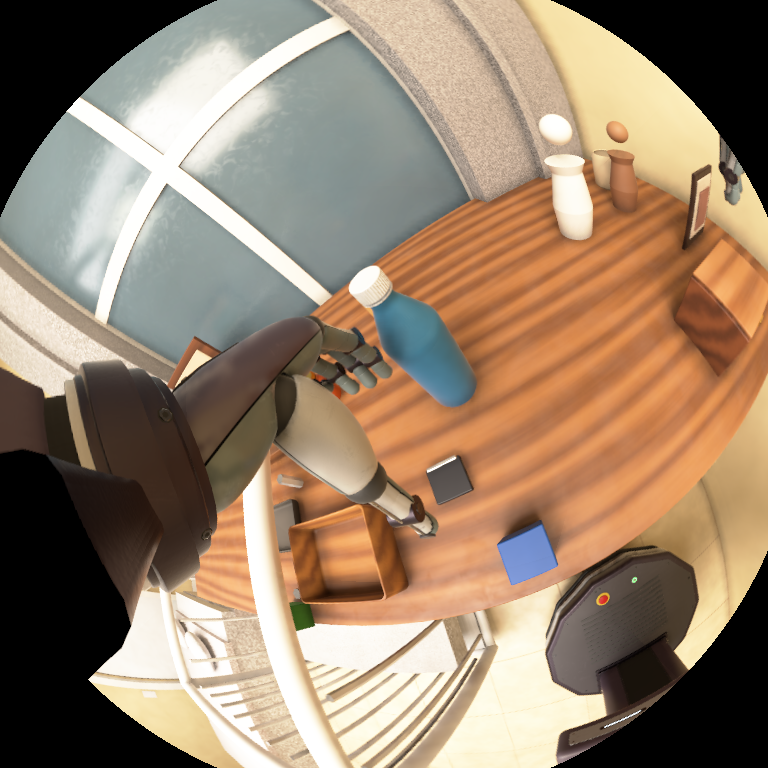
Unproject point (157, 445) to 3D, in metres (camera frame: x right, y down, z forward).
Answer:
(-0.044, 0.012, 0.034)

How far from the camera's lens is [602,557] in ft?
0.50

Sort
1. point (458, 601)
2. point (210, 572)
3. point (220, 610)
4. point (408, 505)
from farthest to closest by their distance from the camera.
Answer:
point (220, 610) > point (210, 572) > point (458, 601) > point (408, 505)

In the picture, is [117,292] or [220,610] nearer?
[117,292]

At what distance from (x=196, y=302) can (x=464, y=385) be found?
76.2 cm

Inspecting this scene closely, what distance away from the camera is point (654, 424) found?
171 millimetres

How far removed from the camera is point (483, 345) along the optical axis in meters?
0.36

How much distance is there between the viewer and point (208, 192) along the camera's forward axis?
14.61 inches

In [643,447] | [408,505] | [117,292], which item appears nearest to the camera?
[408,505]

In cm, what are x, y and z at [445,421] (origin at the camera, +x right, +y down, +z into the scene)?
(8.6, 5.2, 34.2)

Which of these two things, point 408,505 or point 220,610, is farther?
point 220,610

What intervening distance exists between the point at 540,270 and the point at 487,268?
0.10 metres

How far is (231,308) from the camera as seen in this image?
2.121ft

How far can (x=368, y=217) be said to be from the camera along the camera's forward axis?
1.847ft

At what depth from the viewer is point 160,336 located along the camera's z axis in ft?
2.00

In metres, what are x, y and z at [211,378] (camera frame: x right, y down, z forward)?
(-0.050, -0.002, 0.061)

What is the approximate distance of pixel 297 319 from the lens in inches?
4.40

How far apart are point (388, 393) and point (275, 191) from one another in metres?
0.55

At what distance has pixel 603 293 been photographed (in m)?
0.26

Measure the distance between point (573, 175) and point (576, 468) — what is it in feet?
1.41

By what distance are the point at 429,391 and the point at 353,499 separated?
220 millimetres

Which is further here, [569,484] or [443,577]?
[443,577]

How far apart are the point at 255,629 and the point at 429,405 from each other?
2.03m
